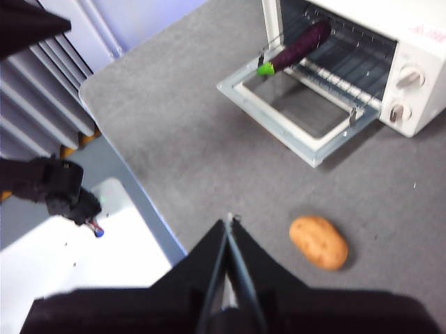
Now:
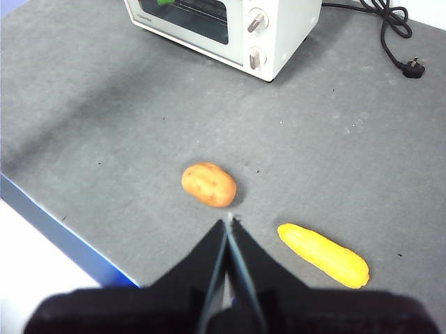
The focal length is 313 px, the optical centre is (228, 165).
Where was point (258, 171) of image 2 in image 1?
[376, 237]
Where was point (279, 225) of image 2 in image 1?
hidden
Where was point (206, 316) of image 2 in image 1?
on the gripper
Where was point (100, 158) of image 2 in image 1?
[217, 184]
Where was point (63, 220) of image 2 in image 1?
[176, 236]
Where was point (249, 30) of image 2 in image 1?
[399, 85]
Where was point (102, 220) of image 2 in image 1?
hidden
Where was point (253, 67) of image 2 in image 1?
[392, 121]
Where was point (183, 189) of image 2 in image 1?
[289, 236]
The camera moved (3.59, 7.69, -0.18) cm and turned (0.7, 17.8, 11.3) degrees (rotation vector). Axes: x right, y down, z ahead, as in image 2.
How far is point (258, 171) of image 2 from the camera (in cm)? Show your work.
Match in image 1: (376, 237)
Lens distortion: small
Corrected for the turn = (376, 237) rotated by (-0.7, -17.8, -11.3) degrees = (280, 215)
Disparity in y = 215 − 171 = 44 px
Pixels from centre = 215 − 165 = 50 px
Depth = (focal length × move down − pixels from centre × move ahead) ÷ disparity = (313 × 7.69 − 50 × (-0.18)) ÷ 44 = (2406.97 − (-9)) ÷ 44 = 2415.97 ÷ 44 = 54.9 cm
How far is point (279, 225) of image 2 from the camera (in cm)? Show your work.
Match in image 1: hidden, so can't triangulate
Estimated depth ≈ 47.2 cm
